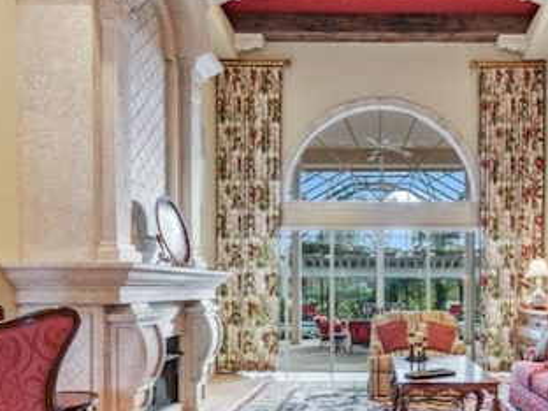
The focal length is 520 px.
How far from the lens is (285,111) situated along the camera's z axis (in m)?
8.31

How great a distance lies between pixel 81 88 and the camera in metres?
4.38

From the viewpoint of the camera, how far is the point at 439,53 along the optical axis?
7.97 meters

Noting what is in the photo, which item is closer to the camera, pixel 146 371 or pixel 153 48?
pixel 146 371

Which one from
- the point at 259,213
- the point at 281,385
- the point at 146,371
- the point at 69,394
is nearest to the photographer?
the point at 69,394

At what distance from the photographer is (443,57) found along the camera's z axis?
314 inches

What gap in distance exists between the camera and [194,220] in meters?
6.07

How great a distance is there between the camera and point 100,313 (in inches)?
162

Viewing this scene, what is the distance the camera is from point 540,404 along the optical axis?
402cm

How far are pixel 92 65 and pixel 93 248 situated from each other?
1.36 metres

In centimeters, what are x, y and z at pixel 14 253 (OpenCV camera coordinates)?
(-183, 40, 424)

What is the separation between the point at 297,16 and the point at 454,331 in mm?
4893

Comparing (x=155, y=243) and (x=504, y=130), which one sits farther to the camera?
(x=504, y=130)

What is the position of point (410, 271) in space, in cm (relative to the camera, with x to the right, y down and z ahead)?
(211, 102, 770)

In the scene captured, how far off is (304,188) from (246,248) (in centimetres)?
129

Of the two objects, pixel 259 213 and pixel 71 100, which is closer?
pixel 71 100

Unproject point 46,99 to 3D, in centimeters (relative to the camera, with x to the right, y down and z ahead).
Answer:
(-160, -73, 441)

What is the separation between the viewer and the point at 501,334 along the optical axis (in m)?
6.97

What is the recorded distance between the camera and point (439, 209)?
768 centimetres

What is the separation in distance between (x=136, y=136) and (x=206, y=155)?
298 centimetres

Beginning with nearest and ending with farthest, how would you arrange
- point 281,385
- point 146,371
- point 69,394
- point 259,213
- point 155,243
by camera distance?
point 69,394
point 146,371
point 155,243
point 281,385
point 259,213

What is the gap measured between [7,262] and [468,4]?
6.42 metres

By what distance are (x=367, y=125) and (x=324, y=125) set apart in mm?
700
